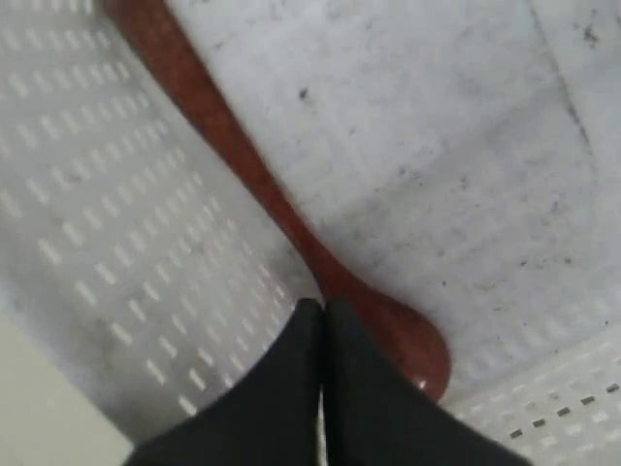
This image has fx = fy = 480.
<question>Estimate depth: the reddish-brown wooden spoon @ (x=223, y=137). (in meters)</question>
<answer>0.154m</answer>
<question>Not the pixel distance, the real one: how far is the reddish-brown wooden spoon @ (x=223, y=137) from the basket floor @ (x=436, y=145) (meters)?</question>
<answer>0.069m</answer>
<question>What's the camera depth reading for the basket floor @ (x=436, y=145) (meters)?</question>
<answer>0.156m</answer>
